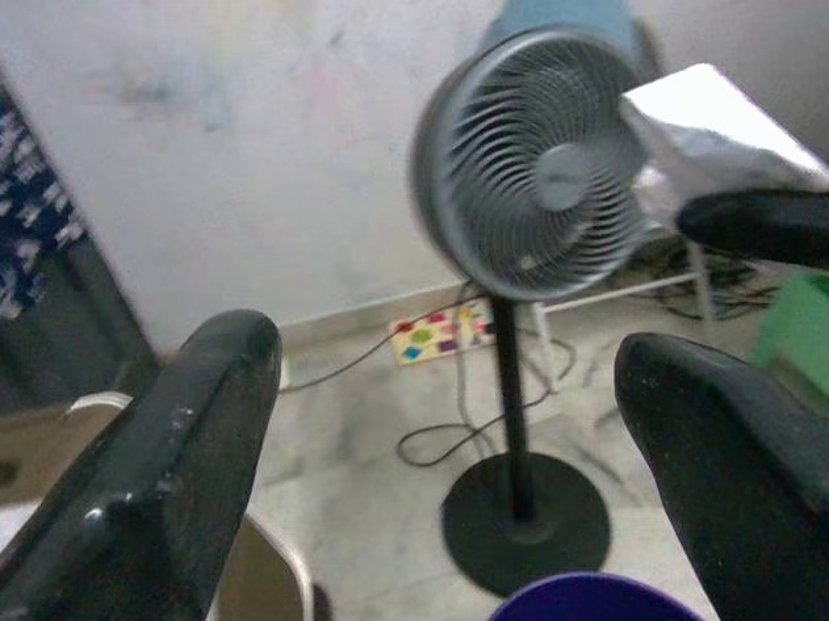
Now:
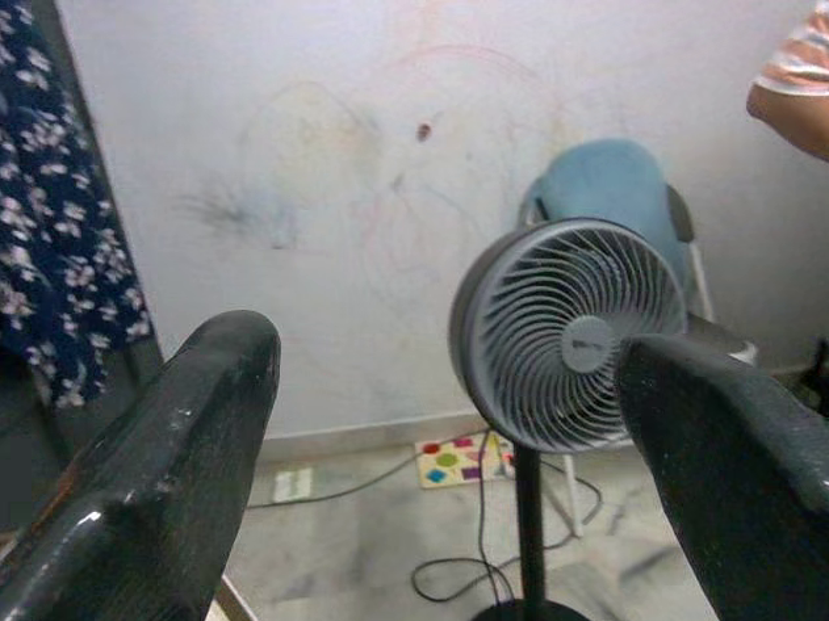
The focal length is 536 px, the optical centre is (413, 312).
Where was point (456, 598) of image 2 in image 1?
[442, 460]
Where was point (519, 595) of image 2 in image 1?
[502, 450]
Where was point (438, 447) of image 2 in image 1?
[411, 325]
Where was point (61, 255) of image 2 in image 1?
out of view
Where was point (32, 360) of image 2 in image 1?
out of view
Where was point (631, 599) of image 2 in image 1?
[606, 441]
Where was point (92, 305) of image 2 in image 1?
[6, 212]
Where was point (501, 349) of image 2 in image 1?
[469, 191]
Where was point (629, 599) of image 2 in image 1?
[605, 441]
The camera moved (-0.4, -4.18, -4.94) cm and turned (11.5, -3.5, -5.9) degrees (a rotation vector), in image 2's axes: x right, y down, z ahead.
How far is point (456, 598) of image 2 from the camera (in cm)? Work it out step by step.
Match in image 1: (442, 460)
Lens distortion: small
Without the rotation = (442, 460) rotated by (-11.5, 3.5, 5.9) degrees = (456, 589)
Shift in y = 589 - 598 = -9 px, too small to triangulate
Estimated depth: about 100.3 cm
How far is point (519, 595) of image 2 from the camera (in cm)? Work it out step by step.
Match in image 1: (502, 450)
Lens distortion: small
Without the rotation = (502, 450) rotated by (-11.5, 3.5, 5.9) degrees = (523, 586)
Shift in y = 586 - 595 = -9 px, too small to triangulate
Estimated depth: about 100.0 cm
